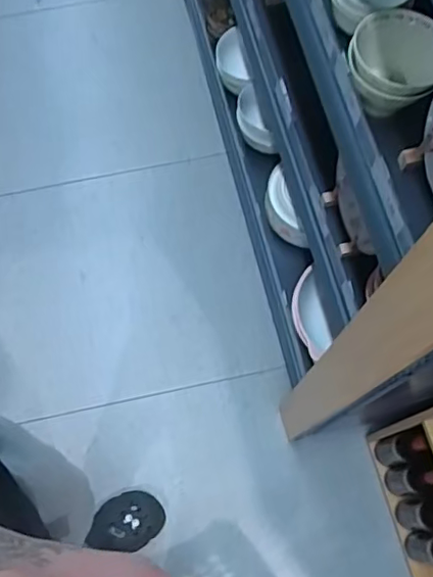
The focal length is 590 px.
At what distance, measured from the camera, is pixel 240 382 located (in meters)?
1.413

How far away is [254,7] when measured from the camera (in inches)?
49.69

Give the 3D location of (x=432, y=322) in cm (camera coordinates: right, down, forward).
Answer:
(18.7, 3.0, 51.7)

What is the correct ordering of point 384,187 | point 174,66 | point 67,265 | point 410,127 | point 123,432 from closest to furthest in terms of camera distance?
1. point 384,187
2. point 410,127
3. point 123,432
4. point 67,265
5. point 174,66

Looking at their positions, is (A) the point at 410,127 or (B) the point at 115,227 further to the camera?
(B) the point at 115,227

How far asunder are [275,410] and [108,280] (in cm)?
54.5

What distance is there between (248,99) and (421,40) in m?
0.678

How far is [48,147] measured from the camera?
5.414ft

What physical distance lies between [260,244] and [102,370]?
491mm

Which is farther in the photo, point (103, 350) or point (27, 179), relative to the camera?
point (27, 179)

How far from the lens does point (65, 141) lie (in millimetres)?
1657

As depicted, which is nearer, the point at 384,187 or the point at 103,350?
the point at 384,187

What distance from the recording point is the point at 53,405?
1365 mm

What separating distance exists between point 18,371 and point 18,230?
390mm

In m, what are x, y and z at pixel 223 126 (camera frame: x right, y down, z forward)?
(0.016, -0.418, 1.531)

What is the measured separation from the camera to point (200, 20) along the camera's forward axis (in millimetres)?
1570

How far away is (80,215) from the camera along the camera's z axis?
1.592 meters

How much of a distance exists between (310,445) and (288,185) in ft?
1.969

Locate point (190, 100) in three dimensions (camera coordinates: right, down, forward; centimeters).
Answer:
(-7.5, -53.8, 170.1)

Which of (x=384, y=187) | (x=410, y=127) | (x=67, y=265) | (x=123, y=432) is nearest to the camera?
(x=384, y=187)

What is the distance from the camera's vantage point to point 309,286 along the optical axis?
1270 millimetres

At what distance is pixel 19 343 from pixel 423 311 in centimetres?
114.2

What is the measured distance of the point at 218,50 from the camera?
1.468m
